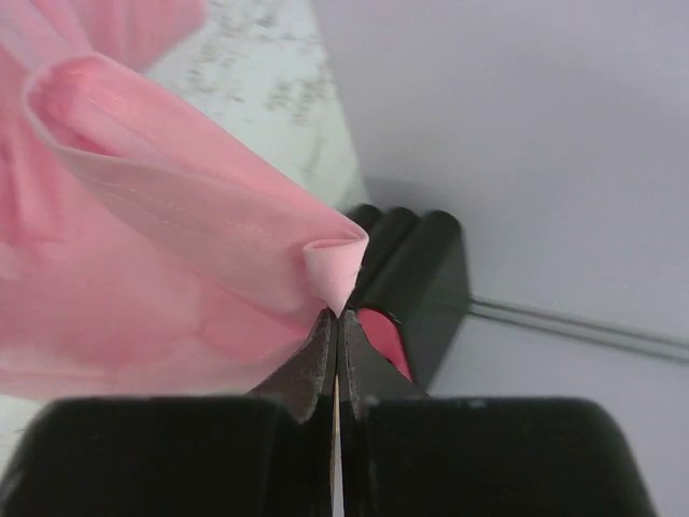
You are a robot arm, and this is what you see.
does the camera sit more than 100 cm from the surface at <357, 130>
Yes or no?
No.
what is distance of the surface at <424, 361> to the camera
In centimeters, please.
53
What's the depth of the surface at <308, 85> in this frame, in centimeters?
55
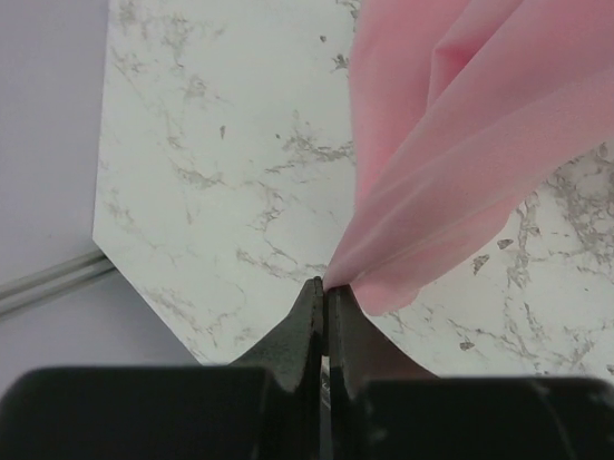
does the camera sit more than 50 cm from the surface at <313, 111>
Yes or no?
No.
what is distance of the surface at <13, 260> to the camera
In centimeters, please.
53
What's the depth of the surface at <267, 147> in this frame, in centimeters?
34
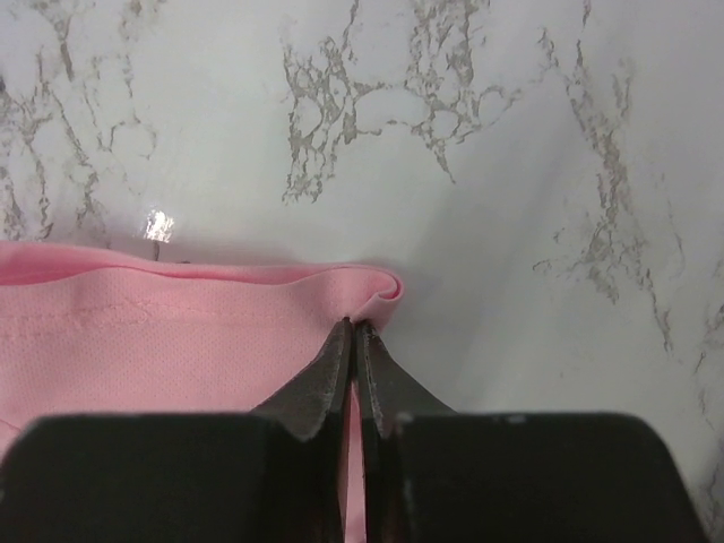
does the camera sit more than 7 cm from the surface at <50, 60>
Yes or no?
Yes.
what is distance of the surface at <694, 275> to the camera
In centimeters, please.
15
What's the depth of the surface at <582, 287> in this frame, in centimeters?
15
